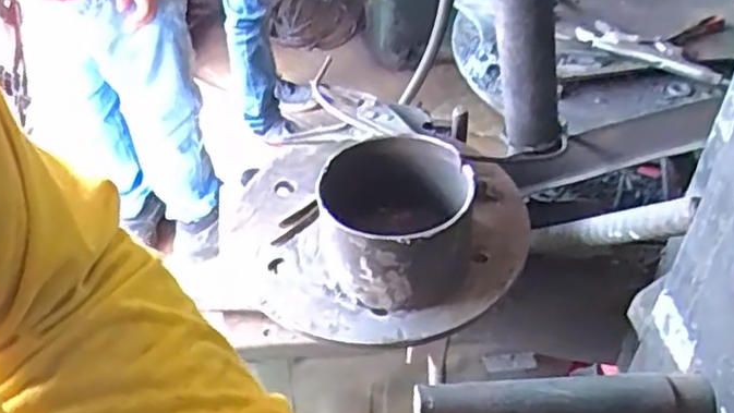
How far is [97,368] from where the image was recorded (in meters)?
0.313

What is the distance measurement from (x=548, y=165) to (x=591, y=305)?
0.448ft

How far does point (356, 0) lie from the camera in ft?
7.686

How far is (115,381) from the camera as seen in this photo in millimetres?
313

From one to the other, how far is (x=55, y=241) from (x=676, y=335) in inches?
13.51

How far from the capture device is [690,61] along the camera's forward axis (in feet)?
2.618

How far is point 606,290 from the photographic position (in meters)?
0.631

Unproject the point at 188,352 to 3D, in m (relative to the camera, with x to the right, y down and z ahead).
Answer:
(-0.080, 0.065, 0.322)

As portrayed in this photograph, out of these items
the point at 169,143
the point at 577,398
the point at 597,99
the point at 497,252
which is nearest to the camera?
the point at 577,398

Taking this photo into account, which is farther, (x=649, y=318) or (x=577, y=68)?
(x=577, y=68)

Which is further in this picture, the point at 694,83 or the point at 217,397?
the point at 694,83

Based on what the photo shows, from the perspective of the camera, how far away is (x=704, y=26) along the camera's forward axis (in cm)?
84.9

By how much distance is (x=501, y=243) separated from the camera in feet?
1.886

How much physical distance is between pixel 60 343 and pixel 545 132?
0.491 meters

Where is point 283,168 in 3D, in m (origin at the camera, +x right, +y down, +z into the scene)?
(-0.077, -0.035, 0.663)

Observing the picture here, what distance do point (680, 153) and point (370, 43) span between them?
5.806 feet

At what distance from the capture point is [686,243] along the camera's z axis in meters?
0.401

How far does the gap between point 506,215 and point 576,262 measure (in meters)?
0.095

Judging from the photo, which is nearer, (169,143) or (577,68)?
(577,68)

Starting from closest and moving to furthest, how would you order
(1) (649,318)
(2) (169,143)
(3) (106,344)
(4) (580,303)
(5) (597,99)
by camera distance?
(3) (106,344)
(1) (649,318)
(4) (580,303)
(5) (597,99)
(2) (169,143)

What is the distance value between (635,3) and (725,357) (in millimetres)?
670

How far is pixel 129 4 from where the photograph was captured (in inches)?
47.48

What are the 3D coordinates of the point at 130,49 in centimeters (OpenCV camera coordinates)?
(-44.8, -29.7, 138.1)
